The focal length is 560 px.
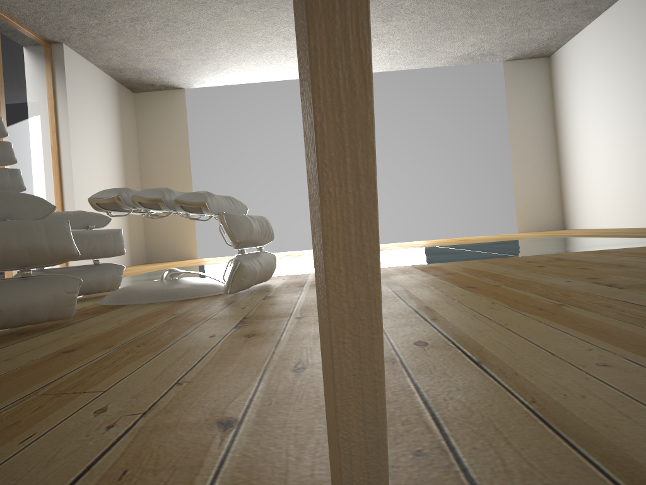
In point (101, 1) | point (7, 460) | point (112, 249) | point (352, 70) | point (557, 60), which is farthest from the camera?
point (557, 60)

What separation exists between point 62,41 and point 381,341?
6556mm

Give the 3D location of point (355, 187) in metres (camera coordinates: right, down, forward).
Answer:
(0.02, -0.02, 0.29)

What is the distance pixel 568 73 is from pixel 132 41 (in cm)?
545

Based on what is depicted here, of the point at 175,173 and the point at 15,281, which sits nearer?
the point at 15,281

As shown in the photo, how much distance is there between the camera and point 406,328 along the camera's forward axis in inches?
42.6

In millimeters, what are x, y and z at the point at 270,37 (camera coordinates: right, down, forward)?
(-584, -2107, 6271)

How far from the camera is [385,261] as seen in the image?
3.43 metres

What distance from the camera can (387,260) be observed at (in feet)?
11.7

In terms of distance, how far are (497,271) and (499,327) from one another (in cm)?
117

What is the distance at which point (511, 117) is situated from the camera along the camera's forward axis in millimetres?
7938

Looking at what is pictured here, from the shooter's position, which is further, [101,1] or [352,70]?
[101,1]

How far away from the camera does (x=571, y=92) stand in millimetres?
7326

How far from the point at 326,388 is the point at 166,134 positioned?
815 cm

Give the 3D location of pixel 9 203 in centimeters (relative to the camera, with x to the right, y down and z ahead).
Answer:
(-88, -6, 157)

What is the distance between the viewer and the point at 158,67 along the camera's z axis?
22.9ft

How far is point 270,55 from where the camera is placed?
271 inches

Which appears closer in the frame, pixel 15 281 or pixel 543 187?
pixel 15 281

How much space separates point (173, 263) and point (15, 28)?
2.94 meters

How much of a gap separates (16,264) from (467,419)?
1335 millimetres

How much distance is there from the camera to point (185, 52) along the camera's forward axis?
652 centimetres

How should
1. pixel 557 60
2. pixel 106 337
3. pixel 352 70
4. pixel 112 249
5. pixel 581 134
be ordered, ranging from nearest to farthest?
1. pixel 352 70
2. pixel 106 337
3. pixel 112 249
4. pixel 581 134
5. pixel 557 60

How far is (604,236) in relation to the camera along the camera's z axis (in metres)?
4.51
